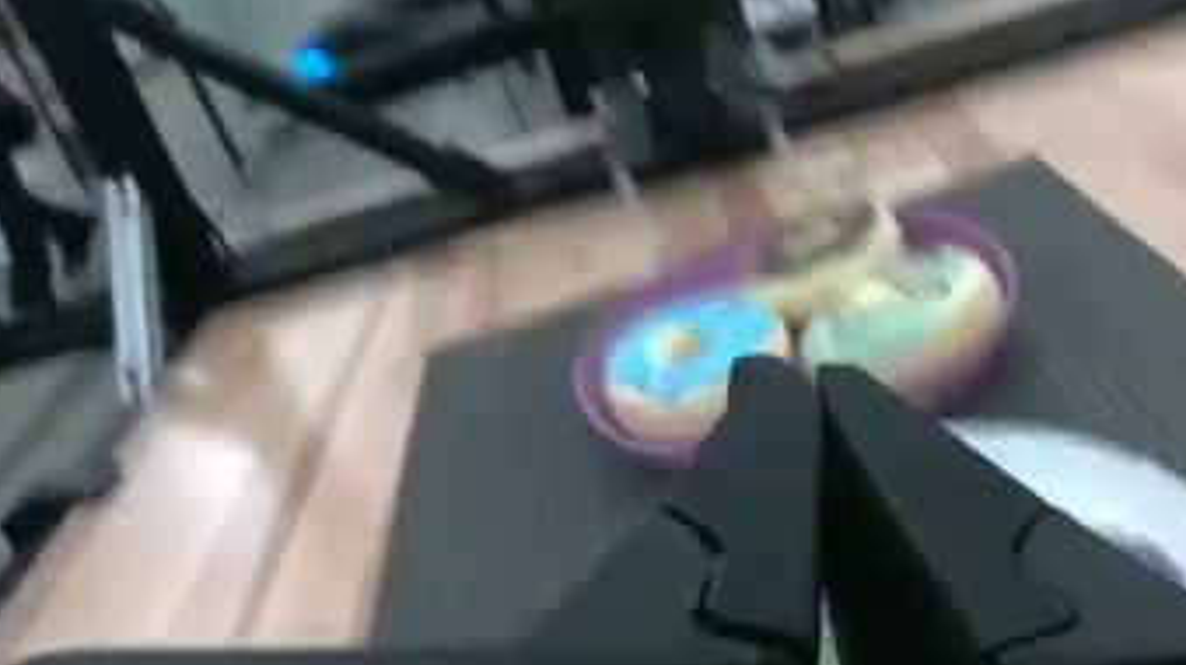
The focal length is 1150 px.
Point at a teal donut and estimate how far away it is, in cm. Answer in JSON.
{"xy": [673, 358], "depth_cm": 48.8}
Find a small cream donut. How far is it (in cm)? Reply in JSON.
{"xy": [834, 243], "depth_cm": 51.8}
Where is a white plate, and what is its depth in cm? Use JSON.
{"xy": [1107, 484], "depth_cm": 36.1}
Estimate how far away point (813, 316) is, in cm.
49.4
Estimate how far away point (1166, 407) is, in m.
0.414
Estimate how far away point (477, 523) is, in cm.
47.4
